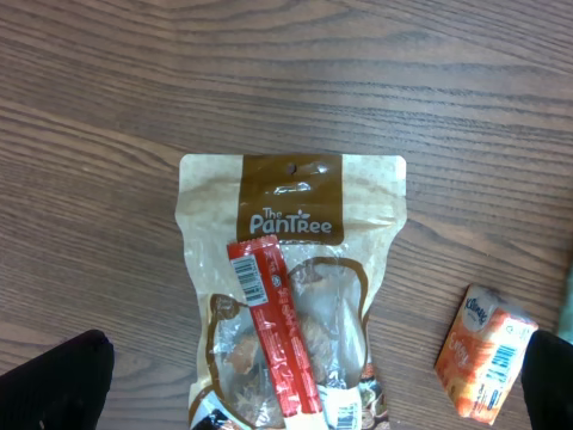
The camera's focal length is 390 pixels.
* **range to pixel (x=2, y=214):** 29 cm
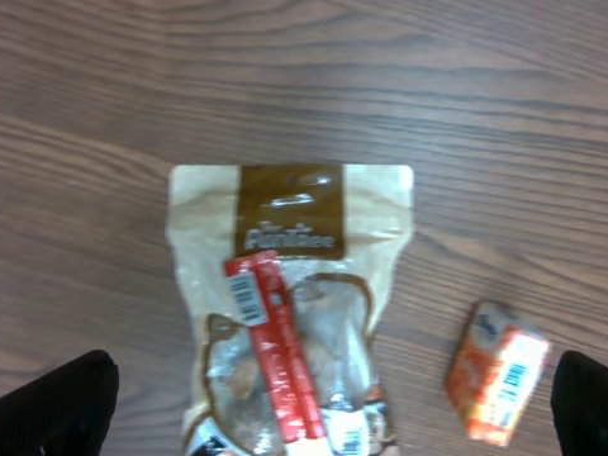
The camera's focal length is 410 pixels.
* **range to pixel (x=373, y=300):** 27 cm
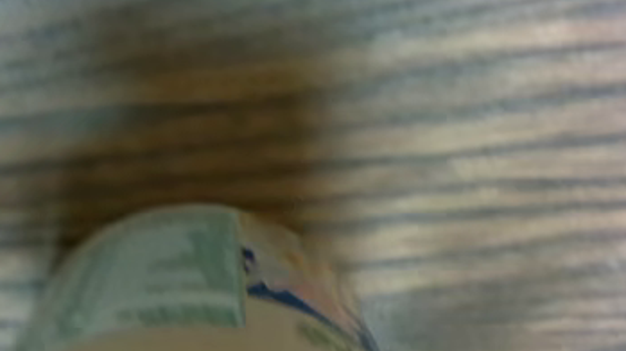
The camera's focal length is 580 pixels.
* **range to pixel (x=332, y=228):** 12 cm
